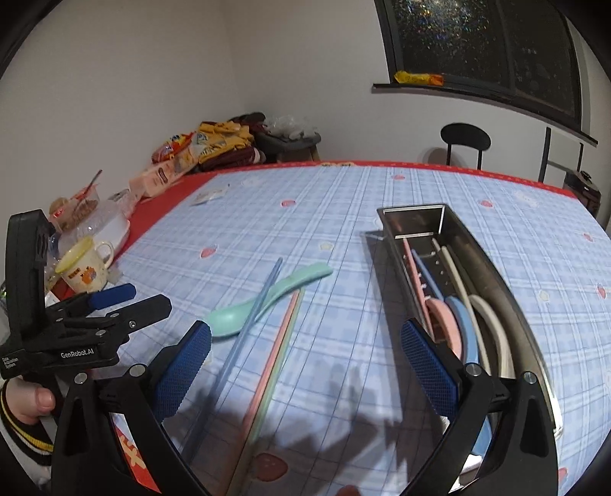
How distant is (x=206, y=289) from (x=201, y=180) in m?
0.502

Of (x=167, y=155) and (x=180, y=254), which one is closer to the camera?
(x=180, y=254)

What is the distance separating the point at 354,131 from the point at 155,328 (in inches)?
48.73

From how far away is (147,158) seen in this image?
70.8 centimetres

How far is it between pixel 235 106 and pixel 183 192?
2.824 ft

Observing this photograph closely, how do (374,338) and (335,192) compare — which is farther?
(335,192)

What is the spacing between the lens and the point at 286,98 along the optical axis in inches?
43.18

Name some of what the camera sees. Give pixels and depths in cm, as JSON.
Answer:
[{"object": "steel tray", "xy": [416, 214], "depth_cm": 26.4}, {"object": "blue chopstick", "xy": [256, 313], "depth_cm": 21.2}, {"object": "green spoon", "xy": [271, 297], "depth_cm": 22.4}, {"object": "worktop", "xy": [344, 198], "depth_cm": 38.9}]

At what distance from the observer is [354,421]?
0.443 ft

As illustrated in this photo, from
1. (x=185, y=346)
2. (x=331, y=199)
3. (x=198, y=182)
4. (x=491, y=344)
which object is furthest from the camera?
(x=198, y=182)

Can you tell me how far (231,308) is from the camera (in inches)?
8.78

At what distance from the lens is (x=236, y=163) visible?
818 mm

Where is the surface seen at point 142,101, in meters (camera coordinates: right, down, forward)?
(-0.632, -0.596, 0.607)

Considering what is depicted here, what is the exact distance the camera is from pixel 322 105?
1072 millimetres

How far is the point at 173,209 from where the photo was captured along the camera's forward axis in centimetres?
51.1

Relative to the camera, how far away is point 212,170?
2.597 ft

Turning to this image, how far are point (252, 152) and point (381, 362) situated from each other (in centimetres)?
89.4

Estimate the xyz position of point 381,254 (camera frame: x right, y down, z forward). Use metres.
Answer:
(0.091, 0.001, 0.267)
